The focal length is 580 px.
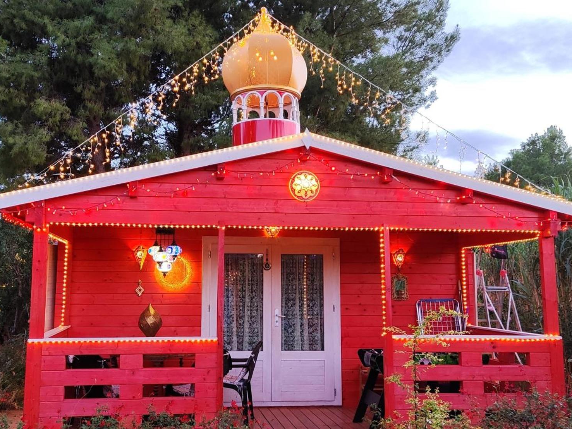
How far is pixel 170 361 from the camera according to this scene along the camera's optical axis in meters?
6.73

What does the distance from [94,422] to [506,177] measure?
5.46 metres

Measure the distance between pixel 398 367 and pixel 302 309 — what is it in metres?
2.11

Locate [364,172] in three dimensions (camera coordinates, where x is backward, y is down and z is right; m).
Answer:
(-6.35, -0.46, 0.85)

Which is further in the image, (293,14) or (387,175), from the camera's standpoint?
(293,14)

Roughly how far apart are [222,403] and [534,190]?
14.6ft

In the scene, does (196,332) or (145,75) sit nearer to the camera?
(196,332)

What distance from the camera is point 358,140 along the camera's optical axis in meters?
12.8

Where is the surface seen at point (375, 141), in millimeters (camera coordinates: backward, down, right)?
(-13326, -1681, 2056)

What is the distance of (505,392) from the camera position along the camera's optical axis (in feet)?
20.8

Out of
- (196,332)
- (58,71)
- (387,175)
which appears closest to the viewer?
(387,175)

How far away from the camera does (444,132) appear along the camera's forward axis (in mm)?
7031

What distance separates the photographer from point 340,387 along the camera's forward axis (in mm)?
7761

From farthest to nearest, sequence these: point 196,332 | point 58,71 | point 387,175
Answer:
point 58,71 > point 196,332 > point 387,175

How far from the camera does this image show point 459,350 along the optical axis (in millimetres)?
6143

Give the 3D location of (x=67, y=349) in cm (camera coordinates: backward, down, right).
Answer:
(-568, 132, -214)

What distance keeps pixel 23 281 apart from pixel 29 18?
527cm

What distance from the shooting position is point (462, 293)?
8317 mm

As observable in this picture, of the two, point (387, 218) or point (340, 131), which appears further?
point (340, 131)

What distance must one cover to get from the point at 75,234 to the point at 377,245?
4.14m

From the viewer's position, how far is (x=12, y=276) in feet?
39.7

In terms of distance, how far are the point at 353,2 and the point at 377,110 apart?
8.45ft

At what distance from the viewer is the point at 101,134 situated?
1221 cm
